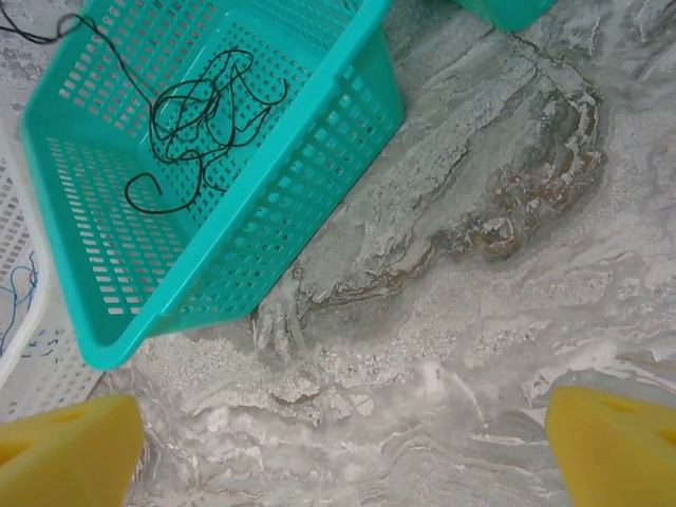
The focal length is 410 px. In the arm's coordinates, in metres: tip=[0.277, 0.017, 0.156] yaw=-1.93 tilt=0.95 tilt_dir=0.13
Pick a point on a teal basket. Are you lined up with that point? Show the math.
Teal basket: pixel (142, 277)
Spot straight below the gripper: (500, 407)
Error right in the image: about -0.217 m
Error up in the image: about 0.092 m
Image right, in the arm's axes = (cos(yaw), sin(yaw)) = (cos(-1.93), sin(-1.93)) = (-0.352, -0.936)
Image up, in the arm's axes = (-sin(yaw), cos(yaw)) = (0.936, -0.352)
Move = error right * image right + error up * image up = -0.217 * (-0.352, -0.936) + 0.092 * (0.936, -0.352) = (0.162, 0.171) m
New position = tip + move = (0.277, 0.017) + (0.162, 0.171) = (0.439, 0.188) m
Length of the move = sqrt(0.162^2 + 0.171^2) = 0.236 m
Lined up (within 0.02 m)? 0.236 >= 0.02, so no
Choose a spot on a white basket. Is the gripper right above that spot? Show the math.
White basket: pixel (45, 375)
Spot straight below the gripper: (500, 407)
Error right in the image: about -0.332 m
Error up in the image: about 0.030 m
Image right, in the arm's axes = (cos(yaw), sin(yaw)) = (cos(-1.93), sin(-1.93)) = (-0.352, -0.936)
Image up, in the arm's axes = (-sin(yaw), cos(yaw)) = (0.936, -0.352)
Move = error right * image right + error up * image up = -0.332 * (-0.352, -0.936) + 0.030 * (0.936, -0.352) = (0.145, 0.300) m
New position = tip + move = (0.277, 0.017) + (0.145, 0.300) = (0.422, 0.317) m
Length of the move = sqrt(0.145^2 + 0.300^2) = 0.333 m
Lined up (within 0.02 m)? 0.333 >= 0.02, so no
